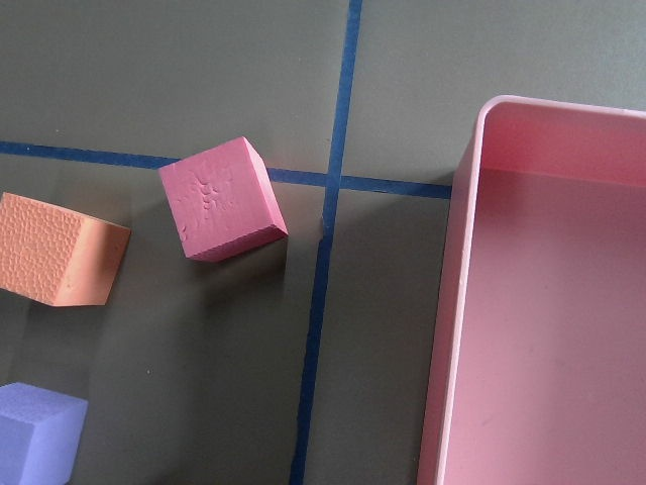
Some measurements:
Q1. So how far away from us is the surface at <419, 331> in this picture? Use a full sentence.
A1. In camera coordinates, the surface at <419, 331> has a depth of 33.6 centimeters.

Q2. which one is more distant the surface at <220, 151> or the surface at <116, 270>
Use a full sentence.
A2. Of the surface at <220, 151> and the surface at <116, 270>, the camera is farther from the surface at <116, 270>.

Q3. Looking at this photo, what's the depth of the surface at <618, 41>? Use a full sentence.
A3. The distance from the camera to the surface at <618, 41> comes out to 34.6 centimeters.

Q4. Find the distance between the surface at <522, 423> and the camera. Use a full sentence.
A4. The surface at <522, 423> lies at roughly 32.3 centimeters from the camera.

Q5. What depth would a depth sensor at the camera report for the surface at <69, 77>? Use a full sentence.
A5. The range from the camera to the surface at <69, 77> is 37.6 centimeters.

